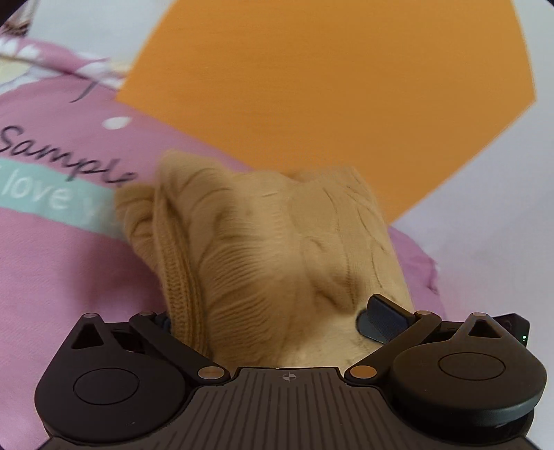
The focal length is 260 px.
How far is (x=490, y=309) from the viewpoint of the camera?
2.486ft

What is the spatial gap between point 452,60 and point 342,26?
0.648 feet

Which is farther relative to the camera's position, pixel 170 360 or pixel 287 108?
pixel 287 108

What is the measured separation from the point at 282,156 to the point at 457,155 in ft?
1.237

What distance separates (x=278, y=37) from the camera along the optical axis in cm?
23.5

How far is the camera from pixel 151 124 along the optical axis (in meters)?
0.259

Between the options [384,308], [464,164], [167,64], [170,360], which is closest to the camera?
[170,360]

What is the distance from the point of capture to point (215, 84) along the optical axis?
0.866 feet

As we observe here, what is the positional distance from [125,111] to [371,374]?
332 millimetres

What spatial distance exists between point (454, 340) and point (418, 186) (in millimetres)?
497

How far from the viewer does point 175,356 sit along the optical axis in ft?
0.223

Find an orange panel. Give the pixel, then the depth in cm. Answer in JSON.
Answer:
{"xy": [329, 86], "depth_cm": 29.9}

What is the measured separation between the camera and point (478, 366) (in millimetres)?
50

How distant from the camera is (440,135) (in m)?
0.392

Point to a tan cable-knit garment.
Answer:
(277,235)

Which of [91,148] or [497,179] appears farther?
[497,179]

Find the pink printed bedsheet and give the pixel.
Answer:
(52, 277)

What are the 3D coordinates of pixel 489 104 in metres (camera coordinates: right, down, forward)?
(0.398, -0.257, 0.340)

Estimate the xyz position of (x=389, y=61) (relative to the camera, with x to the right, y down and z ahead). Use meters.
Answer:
(0.142, -0.240, 0.277)

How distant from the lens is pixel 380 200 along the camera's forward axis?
1.624ft
